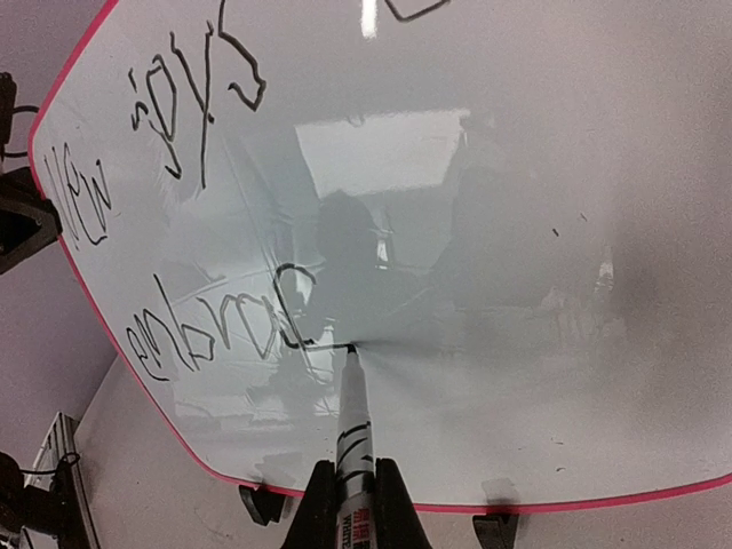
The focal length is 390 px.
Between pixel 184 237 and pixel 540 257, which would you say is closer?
pixel 540 257

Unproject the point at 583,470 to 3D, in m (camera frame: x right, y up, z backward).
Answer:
(0.100, -0.085, -0.141)

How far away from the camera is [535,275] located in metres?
0.115

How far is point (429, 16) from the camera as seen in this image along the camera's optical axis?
0.305 ft

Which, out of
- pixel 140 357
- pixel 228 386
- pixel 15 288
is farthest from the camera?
pixel 15 288

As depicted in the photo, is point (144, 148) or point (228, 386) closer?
point (144, 148)

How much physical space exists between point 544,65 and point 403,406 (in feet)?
0.445

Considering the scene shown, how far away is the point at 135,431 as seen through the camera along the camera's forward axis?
0.396m

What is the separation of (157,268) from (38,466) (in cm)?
64.6

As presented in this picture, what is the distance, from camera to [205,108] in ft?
0.432

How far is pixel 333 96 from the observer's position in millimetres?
114

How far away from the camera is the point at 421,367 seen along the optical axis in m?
0.146

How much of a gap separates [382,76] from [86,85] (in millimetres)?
154

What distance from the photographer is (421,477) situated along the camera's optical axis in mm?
82

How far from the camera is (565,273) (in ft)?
0.365

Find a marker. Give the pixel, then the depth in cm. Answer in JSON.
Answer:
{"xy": [352, 440], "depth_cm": 10.0}

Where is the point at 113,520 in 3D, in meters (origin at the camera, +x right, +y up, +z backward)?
(-0.283, -0.281, -0.336)
